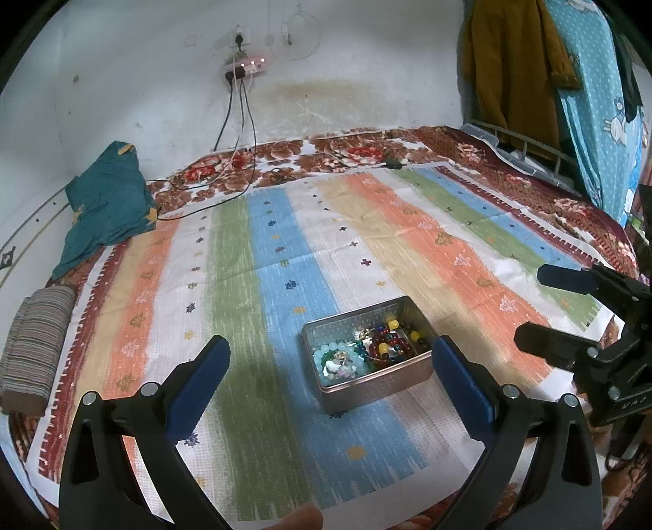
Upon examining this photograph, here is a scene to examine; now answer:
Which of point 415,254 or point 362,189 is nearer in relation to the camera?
point 415,254

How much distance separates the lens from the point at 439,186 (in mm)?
750

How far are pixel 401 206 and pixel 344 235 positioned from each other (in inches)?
8.27

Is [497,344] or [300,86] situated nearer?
[497,344]

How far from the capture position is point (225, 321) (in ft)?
1.212

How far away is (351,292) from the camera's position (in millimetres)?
411

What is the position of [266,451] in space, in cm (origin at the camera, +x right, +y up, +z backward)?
(-7.1, -20.2, -21.7)

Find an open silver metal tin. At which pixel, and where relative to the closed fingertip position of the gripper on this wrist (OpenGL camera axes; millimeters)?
(379, 385), offset (52, -89, -112)

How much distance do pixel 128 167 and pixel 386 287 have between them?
1.108 meters

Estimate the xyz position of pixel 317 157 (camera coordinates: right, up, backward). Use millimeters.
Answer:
(-51, 443, -929)

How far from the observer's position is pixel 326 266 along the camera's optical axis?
1.522 feet

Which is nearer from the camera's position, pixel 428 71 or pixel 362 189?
pixel 362 189

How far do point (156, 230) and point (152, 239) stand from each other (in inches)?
2.26

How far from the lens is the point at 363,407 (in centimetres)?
26.1

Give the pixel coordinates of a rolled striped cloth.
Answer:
(33, 347)

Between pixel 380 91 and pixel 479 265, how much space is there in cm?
97.6

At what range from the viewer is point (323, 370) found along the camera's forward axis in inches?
11.70

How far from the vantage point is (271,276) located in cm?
45.3

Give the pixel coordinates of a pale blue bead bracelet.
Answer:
(334,355)

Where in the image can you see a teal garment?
(106, 204)

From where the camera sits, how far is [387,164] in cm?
89.2
